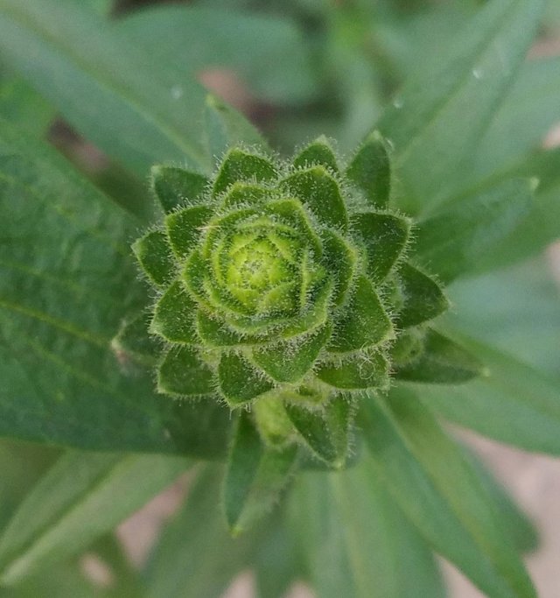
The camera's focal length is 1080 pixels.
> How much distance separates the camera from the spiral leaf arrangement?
I'd say 111 mm.
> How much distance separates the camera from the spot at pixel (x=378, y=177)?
I'd say 127 mm.
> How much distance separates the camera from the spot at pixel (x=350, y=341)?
I'd say 116 mm.
